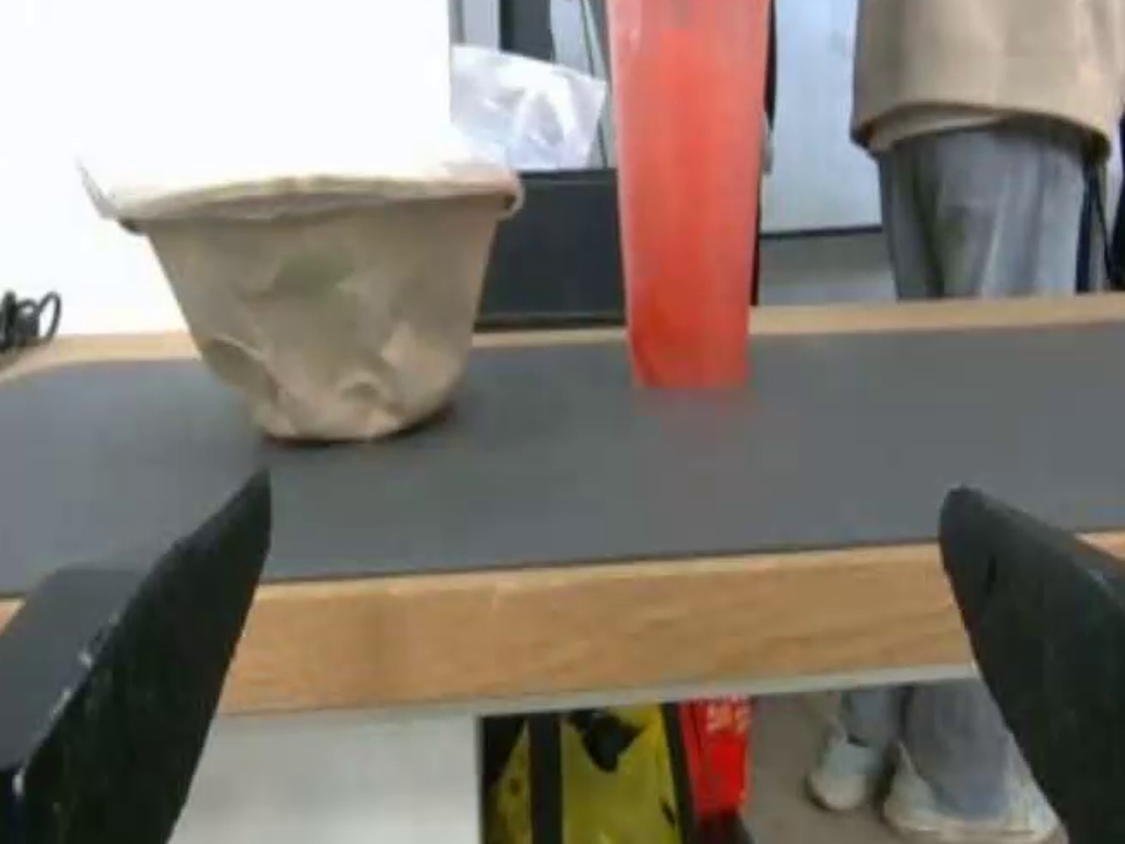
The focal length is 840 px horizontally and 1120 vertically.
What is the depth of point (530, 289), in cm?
68.6
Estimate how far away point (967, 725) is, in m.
1.411
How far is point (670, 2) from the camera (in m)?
0.350
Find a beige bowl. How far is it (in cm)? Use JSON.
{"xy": [328, 294], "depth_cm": 27.5}
